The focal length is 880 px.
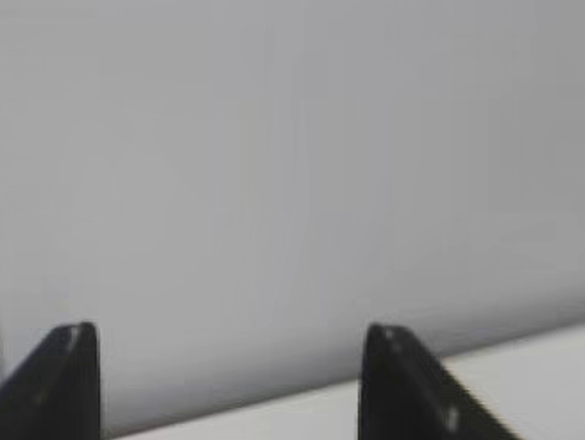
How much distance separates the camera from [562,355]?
54.6cm

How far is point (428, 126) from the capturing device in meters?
0.41

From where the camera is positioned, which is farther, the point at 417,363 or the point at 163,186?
the point at 163,186

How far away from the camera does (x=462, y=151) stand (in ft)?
1.40

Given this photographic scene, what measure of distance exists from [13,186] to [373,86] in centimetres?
15.5

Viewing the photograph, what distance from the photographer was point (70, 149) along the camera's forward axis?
1.096 feet

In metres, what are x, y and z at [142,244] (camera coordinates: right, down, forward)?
(-0.065, 0.011, 0.379)

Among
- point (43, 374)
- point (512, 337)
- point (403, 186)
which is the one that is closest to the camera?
point (43, 374)

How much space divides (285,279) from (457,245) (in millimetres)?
99

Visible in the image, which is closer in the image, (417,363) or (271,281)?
(417,363)

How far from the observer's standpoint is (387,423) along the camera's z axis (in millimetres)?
108

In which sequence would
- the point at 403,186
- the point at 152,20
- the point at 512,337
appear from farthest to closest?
the point at 512,337 > the point at 403,186 > the point at 152,20

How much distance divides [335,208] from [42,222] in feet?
0.46

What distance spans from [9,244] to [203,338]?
0.401 feet

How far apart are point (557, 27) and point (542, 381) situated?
0.728 feet

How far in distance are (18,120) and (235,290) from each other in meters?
0.15

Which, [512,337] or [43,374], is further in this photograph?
[512,337]

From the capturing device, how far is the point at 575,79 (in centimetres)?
42.5

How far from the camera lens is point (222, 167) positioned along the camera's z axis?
37.0 cm

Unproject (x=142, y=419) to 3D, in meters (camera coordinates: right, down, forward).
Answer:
(-0.078, 0.102, 0.455)

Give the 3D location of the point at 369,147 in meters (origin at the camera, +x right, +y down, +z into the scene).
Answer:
(0.035, -0.033, 0.398)

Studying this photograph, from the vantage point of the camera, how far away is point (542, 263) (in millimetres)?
518

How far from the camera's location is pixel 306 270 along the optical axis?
437mm
